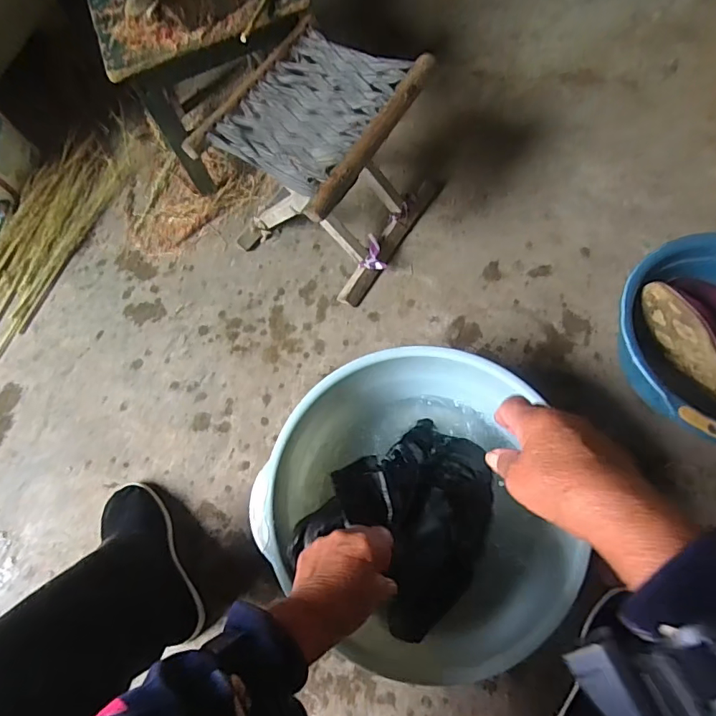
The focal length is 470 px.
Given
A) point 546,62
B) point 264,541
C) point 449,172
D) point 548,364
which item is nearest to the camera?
point 264,541

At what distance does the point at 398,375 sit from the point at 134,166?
91.7 cm

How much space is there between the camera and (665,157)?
0.993 meters

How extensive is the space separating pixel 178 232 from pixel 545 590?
3.020ft

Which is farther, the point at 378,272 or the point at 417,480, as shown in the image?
the point at 378,272

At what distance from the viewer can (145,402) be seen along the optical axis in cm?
81.3

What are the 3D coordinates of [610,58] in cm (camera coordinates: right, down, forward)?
(63.2, -75.1, 118.1)

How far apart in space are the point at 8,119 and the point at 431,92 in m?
1.072

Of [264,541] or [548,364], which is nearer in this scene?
[264,541]

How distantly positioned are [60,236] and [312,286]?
1.981 ft

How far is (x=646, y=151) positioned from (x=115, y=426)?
1182 mm

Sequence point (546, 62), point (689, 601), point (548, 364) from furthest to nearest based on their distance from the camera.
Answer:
point (546, 62) > point (548, 364) > point (689, 601)

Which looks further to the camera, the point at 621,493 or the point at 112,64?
the point at 112,64

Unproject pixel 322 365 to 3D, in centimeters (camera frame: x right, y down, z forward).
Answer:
(-6.2, 1.2, 81.0)

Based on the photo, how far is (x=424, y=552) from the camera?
523mm

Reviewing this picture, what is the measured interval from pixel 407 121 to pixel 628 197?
0.529 m

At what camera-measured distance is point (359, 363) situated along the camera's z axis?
24.66 inches

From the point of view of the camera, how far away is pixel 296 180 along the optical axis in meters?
0.665

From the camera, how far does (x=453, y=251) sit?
894 mm

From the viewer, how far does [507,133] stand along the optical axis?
1.058 meters

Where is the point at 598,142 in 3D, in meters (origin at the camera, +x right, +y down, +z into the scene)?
(0.525, -0.469, 1.028)

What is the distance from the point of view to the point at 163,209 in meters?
1.035

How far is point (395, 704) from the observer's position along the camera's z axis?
607 mm
